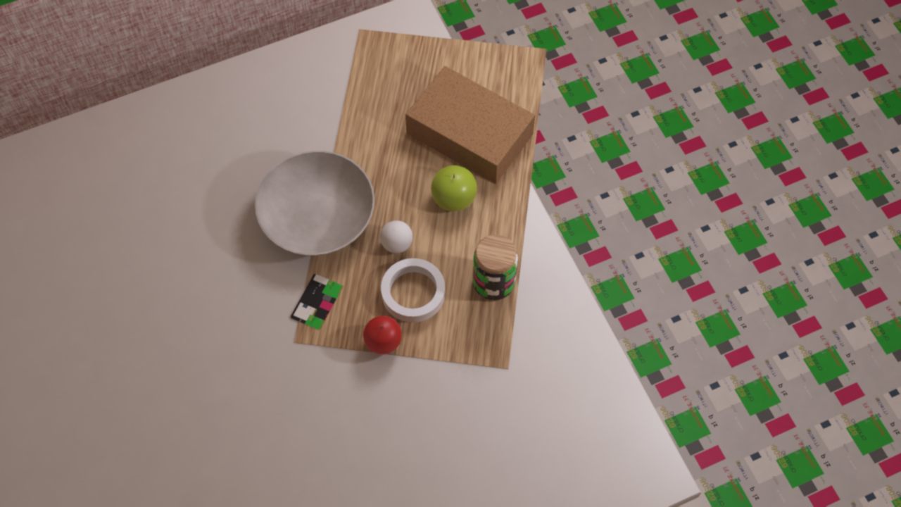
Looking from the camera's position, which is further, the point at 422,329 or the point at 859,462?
the point at 859,462

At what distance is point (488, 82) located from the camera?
210.0cm

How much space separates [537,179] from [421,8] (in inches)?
29.23

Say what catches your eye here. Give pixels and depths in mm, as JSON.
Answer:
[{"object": "card", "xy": [317, 301], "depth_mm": 1908}, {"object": "ball", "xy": [396, 236], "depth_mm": 1905}]

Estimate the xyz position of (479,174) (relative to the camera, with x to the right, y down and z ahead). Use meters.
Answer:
(0.050, -0.135, 2.011)

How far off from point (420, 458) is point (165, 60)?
91.1 centimetres

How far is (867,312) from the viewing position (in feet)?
8.718

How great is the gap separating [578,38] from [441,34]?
929 mm

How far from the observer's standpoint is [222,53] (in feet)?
7.336

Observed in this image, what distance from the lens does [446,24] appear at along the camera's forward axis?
9.907 ft

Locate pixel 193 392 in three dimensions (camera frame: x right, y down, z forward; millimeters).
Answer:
(-401, 217, 1841)

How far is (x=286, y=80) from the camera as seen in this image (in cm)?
210.5

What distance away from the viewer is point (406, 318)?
1.881 meters

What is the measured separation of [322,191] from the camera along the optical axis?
199.6 cm

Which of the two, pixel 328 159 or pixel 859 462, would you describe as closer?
pixel 328 159

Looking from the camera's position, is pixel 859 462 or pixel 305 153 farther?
pixel 859 462

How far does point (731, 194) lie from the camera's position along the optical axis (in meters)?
2.794

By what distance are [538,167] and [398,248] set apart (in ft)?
3.226
